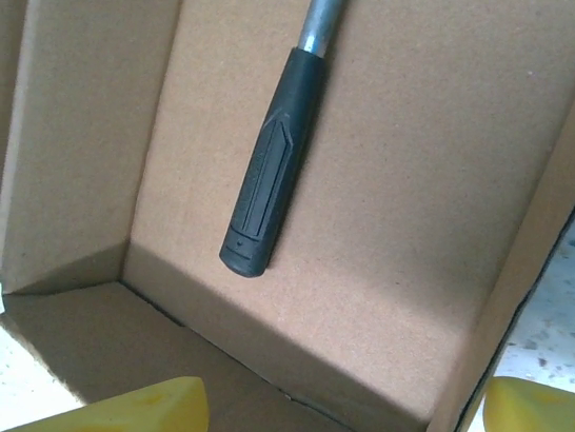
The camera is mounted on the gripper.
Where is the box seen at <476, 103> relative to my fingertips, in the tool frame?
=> Right: 39 mm, up: 56 mm, forward: 60 mm.
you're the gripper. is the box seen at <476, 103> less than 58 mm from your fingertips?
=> No.
